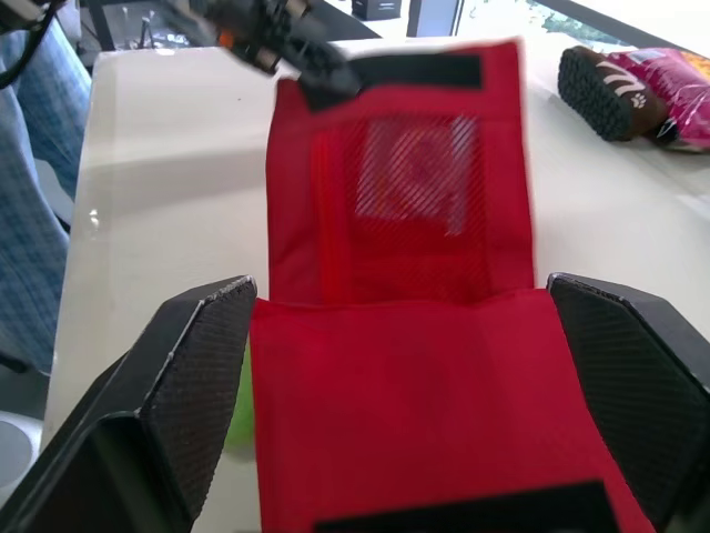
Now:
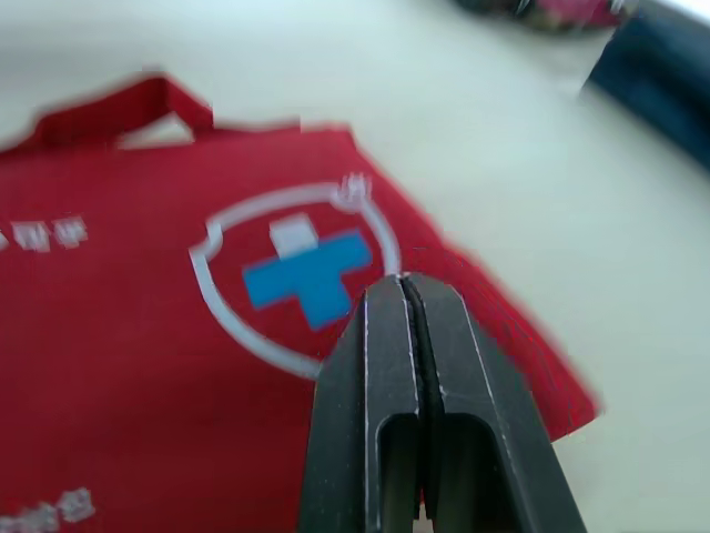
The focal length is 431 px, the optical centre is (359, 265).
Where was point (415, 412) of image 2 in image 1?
on the gripper
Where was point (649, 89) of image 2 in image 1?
out of view
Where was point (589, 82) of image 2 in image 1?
out of view
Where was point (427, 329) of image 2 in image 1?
on the gripper
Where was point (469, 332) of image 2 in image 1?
on the gripper
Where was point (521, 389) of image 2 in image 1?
on the gripper
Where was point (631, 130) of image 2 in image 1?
out of view
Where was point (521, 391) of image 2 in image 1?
on the gripper
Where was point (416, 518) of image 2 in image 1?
on the gripper
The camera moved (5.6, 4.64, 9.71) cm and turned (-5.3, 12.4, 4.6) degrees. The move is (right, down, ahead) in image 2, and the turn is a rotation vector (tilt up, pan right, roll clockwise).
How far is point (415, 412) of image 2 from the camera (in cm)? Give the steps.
Same point in image 1: it moves with the camera, so can't triangulate
Depth by eye: about 5.6 cm
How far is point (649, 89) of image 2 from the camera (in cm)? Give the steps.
Same point in image 1: out of view, so can't triangulate
Depth by eye: about 33.4 cm
